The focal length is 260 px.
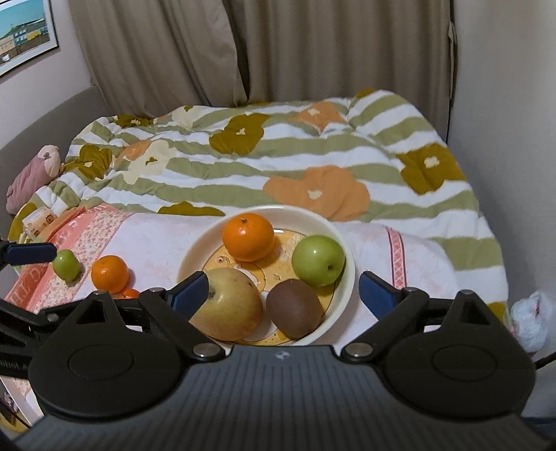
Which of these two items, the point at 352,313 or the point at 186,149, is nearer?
the point at 352,313

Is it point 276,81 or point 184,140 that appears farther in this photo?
point 276,81

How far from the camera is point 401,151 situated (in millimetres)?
791

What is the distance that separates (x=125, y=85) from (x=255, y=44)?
37.22 inches

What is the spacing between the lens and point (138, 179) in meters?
0.889

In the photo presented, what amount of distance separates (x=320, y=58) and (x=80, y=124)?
145.2cm

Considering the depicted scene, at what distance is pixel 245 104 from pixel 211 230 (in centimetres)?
108.4

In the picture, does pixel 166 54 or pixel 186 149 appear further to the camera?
pixel 166 54

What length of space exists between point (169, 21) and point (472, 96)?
5.025ft

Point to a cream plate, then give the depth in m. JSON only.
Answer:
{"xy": [334, 229], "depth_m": 0.300}

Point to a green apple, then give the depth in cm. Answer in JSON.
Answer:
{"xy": [318, 260], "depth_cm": 25.1}

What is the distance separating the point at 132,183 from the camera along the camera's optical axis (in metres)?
0.882

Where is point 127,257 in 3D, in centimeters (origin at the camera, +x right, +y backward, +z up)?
(-24.4, -35.6, -7.1)

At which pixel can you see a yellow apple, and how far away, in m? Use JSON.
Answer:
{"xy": [229, 305], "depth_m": 0.213}

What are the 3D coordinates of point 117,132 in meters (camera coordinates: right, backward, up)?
(-0.941, -1.230, 0.467)

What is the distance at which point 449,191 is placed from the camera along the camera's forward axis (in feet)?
1.808

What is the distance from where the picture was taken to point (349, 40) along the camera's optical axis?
3.269 feet

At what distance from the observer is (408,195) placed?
2.014 feet

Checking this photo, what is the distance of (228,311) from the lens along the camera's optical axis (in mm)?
212

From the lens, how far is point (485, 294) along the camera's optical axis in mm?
362

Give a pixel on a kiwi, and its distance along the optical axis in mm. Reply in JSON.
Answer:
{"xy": [294, 308], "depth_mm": 223}
